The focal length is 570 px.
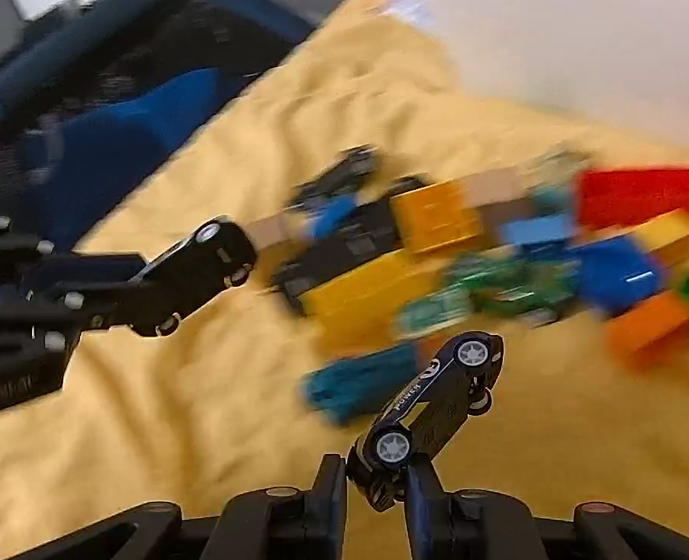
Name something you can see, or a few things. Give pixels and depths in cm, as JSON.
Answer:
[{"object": "dark blue toy car", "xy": [431, 402], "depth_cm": 13.3}]

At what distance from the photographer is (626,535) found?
0.240 ft

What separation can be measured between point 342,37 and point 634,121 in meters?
0.32

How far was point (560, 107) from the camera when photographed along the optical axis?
0.34 meters

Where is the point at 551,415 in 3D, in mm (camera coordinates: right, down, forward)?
(79, 51, 204)

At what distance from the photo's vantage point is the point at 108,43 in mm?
601

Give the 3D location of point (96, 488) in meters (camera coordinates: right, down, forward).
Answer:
(-0.128, 0.103, 0.257)

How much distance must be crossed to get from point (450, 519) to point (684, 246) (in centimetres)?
20.5

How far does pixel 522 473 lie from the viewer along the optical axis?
191 millimetres

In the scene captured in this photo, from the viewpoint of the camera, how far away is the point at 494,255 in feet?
0.85

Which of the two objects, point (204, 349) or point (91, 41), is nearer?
point (204, 349)

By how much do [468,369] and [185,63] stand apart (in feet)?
3.08

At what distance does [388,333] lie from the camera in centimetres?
26.1

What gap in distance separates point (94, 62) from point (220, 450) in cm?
53.4

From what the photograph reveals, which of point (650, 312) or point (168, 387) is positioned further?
point (168, 387)

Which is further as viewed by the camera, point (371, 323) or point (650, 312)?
point (371, 323)

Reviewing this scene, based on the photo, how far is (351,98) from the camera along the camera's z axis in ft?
1.46

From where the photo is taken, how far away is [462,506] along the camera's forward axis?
9.2 centimetres
